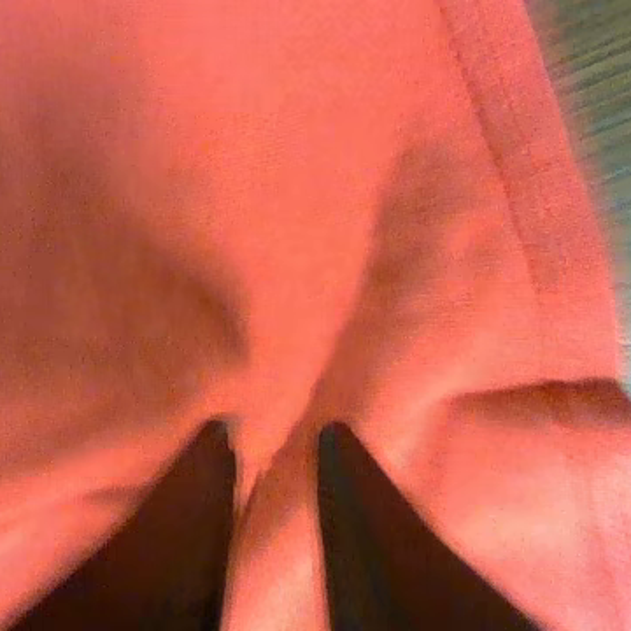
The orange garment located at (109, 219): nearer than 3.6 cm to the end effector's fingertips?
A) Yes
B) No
B
